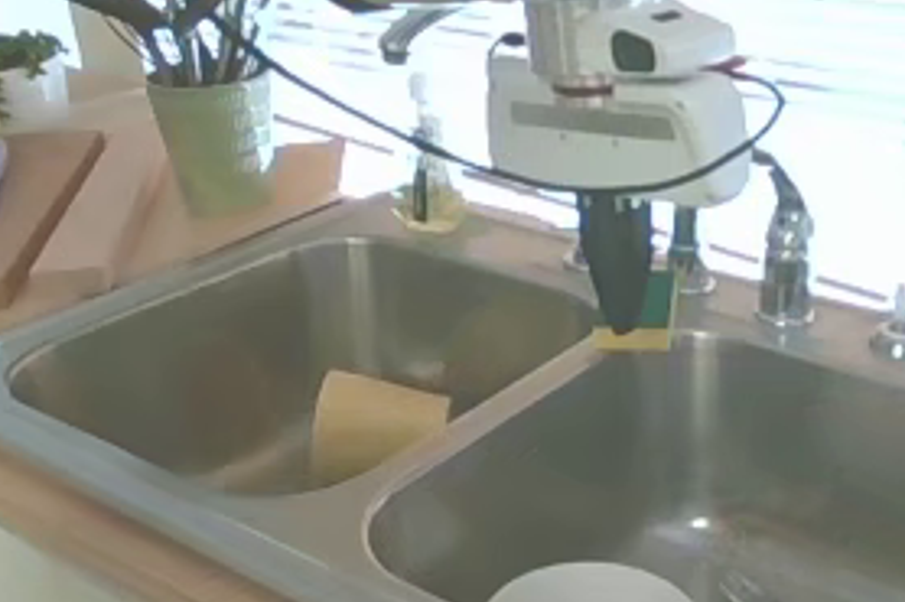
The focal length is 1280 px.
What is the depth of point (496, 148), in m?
0.86
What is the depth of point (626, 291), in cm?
82.7
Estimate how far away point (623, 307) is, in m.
0.83
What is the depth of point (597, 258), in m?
0.84
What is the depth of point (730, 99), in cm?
74.3
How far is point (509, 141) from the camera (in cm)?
85.0
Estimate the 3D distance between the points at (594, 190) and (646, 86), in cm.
10.3
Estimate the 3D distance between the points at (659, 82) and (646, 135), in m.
0.04
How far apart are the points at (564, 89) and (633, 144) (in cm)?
5.5
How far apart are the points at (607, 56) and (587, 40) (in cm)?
1.5
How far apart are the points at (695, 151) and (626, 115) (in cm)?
6.1
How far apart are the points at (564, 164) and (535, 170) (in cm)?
3.0
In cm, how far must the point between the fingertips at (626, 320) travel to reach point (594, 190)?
9.3
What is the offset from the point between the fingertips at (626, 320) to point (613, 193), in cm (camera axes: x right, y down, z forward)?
-0.8, -8.0, -4.6
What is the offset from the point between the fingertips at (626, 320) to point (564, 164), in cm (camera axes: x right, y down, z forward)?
-3.9, -10.0, -3.4
